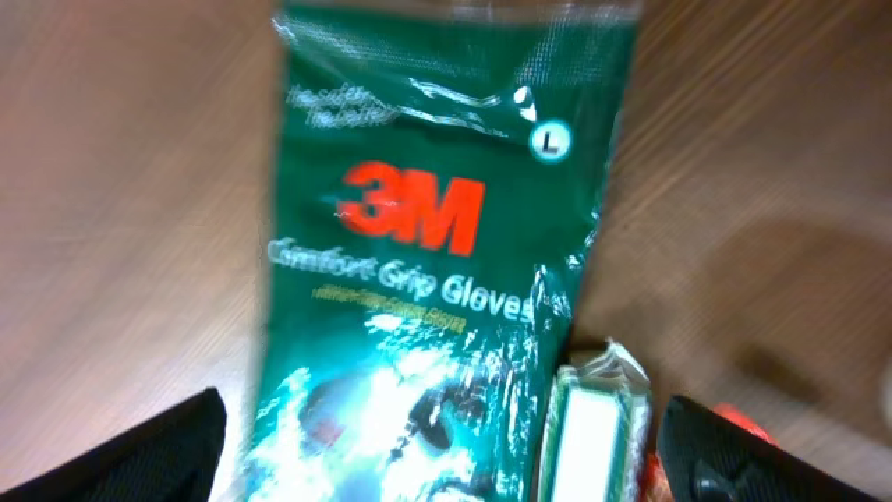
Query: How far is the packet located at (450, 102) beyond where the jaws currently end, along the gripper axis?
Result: about 11.9 centimeters
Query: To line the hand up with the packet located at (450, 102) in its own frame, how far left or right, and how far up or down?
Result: right 0.3 centimeters, then up 4.9 centimeters
